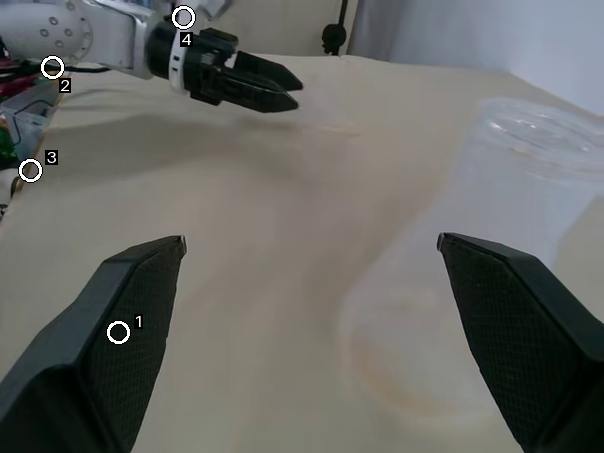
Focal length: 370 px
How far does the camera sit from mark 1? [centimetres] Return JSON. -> {"result_cm": 6.3}
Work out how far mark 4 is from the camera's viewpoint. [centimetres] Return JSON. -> {"result_cm": 31.7}
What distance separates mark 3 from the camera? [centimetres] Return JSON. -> {"result_cm": 30.4}
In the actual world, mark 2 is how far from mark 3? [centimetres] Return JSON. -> {"result_cm": 9.5}
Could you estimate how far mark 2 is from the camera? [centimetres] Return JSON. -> {"result_cm": 32.3}
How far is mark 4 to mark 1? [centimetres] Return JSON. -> {"result_cm": 32.9}
